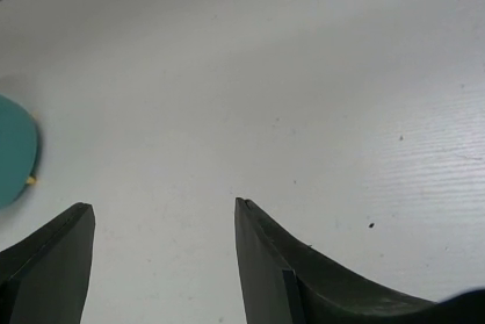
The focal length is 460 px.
Seen from the wrist camera, the teal cup is offset from the fingertips by 193 mm to the left.
The fingertips would come level with the teal cup after a forward move of 233 mm.
